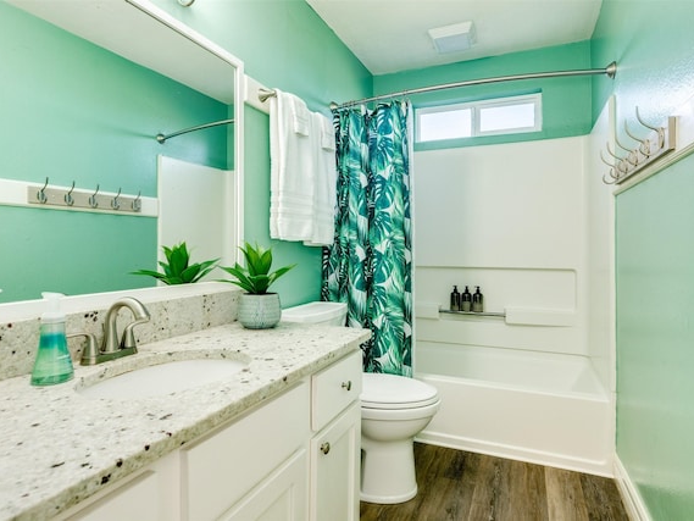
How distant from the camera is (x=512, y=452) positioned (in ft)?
6.87

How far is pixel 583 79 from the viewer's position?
8.73 feet

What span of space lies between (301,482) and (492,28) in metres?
2.68

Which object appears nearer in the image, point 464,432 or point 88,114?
point 88,114

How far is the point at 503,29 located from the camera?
2497mm

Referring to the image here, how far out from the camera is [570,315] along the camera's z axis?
266cm

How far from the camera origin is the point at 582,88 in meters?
2.66

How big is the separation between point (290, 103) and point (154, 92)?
0.71 meters

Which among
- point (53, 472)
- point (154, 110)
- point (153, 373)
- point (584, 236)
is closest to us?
point (53, 472)

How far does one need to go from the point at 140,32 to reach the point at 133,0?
8 centimetres

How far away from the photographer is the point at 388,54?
283 centimetres

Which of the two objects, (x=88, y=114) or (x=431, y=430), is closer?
(x=88, y=114)

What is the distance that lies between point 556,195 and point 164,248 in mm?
2480

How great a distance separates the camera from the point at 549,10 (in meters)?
2.30

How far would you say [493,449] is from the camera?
2130mm

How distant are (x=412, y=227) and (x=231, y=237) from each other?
3.42 feet

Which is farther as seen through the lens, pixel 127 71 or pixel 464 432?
pixel 464 432

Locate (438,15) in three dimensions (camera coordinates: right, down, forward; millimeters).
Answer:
(535, -1435, 2341)

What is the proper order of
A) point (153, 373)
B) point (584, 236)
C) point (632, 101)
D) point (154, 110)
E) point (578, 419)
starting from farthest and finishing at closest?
point (584, 236)
point (578, 419)
point (632, 101)
point (154, 110)
point (153, 373)

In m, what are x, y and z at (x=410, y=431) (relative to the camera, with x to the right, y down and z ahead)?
(0.28, 0.74, 1.74)

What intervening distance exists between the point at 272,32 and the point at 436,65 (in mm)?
1536

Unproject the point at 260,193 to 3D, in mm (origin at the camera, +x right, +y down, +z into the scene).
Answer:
(-392, -303, 1808)

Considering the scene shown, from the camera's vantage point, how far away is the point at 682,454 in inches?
44.7
